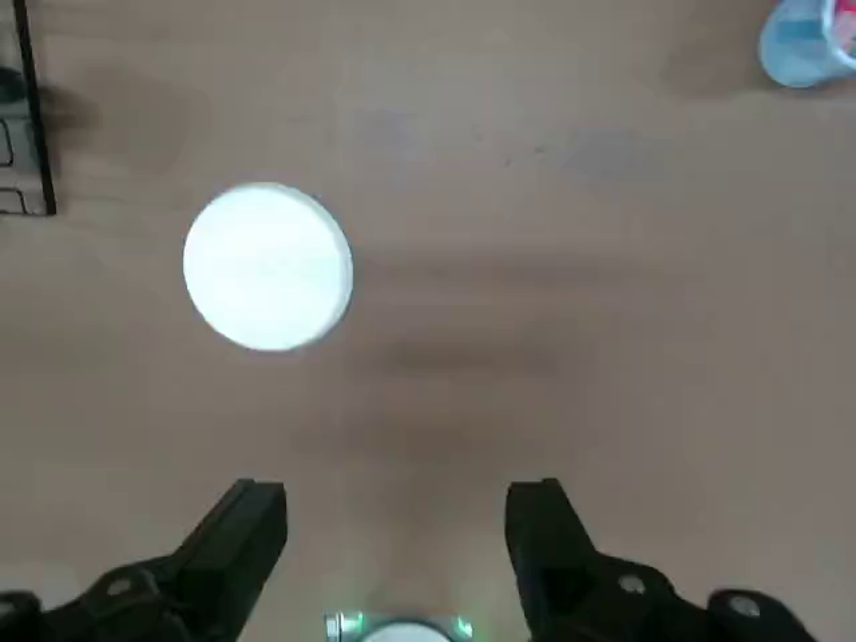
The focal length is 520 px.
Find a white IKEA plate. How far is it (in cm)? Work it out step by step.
Pixel: (266, 266)
Opposite edges: (183, 267), (352, 267)
Size in pixels = 352 - 183 = 169 px
Actual size ≈ 17.6 cm
Depth = focal length · actual size / size in pixels = 520 · 17.6 / 169 = 54.2 cm
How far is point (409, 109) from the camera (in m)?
0.51
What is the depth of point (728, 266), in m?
0.55
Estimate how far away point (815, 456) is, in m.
0.61
